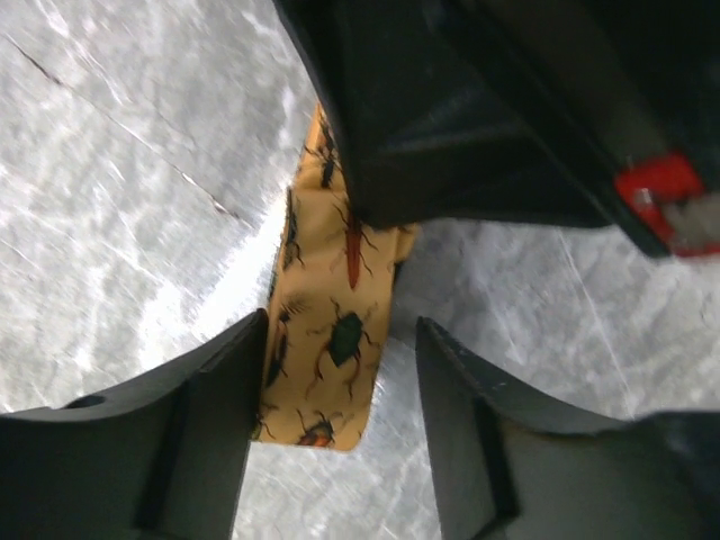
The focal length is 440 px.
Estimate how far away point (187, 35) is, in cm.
13.4
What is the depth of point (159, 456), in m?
0.072
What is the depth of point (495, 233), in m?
0.143
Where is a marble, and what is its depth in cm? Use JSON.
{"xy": [155, 117], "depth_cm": 14.1}
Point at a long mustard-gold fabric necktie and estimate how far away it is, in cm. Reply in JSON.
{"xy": [331, 289], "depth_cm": 12.9}
